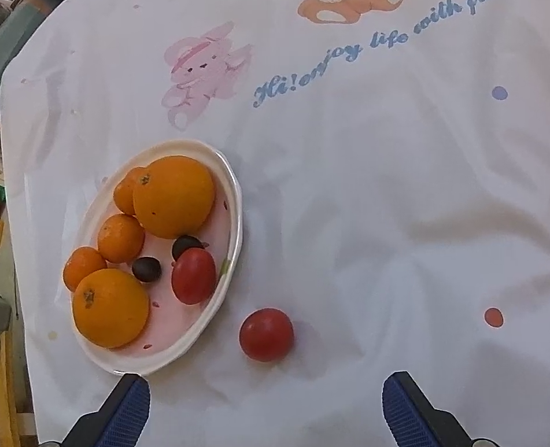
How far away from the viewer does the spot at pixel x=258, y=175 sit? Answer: 25.4cm.
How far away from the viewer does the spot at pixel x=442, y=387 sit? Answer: 14.1cm.
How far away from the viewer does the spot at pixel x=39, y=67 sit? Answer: 48.0cm.
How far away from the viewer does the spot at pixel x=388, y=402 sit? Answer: 10.3cm.
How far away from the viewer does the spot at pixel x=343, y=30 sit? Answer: 26.3cm.
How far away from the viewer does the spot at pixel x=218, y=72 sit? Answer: 32.6cm.
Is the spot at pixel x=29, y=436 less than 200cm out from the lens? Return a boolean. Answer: True
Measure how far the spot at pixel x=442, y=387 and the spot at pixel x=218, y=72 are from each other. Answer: 31.9cm.
